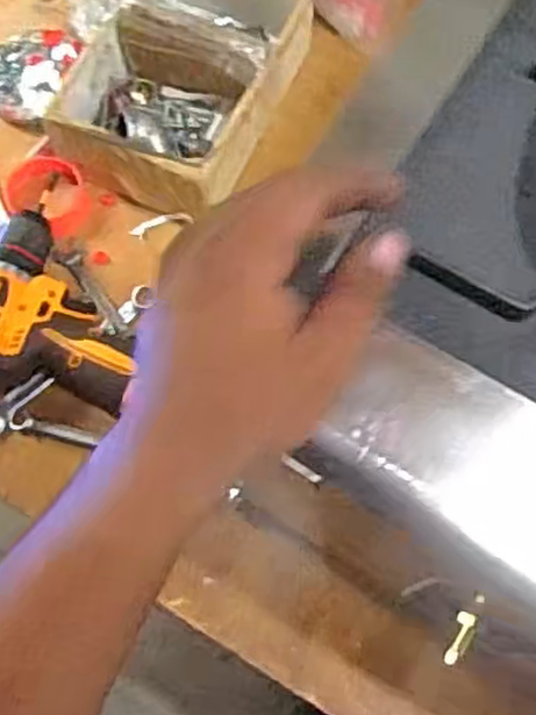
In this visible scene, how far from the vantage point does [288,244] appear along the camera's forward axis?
11.15 inches

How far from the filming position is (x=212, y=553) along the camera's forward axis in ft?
2.025

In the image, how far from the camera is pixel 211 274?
0.926ft

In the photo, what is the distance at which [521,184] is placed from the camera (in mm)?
381

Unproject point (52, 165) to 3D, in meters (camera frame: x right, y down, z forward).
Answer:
(-0.186, -0.169, 0.720)

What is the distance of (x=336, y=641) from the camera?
0.597 metres

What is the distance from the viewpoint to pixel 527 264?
1.186 feet

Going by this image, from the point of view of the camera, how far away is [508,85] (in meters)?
0.393

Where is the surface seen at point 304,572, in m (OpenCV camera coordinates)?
(0.028, 0.158, 0.612)

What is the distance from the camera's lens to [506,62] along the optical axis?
0.399m

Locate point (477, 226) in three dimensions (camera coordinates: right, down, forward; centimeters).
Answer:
(9.6, -6.0, 36.8)

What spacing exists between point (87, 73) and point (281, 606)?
0.467m

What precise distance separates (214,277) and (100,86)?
1.637 ft

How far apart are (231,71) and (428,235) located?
36.5 centimetres

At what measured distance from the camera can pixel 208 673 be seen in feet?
4.238

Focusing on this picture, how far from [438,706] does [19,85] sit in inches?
24.57
